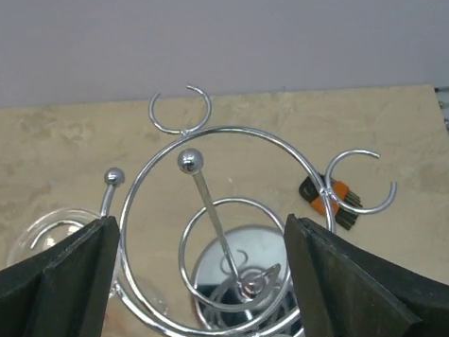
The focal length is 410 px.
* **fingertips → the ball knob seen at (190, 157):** 6.5 centimeters
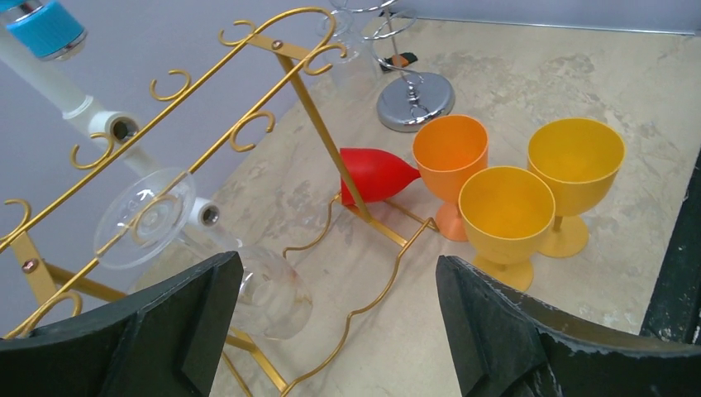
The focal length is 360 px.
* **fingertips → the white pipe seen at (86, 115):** 34.0 centimeters
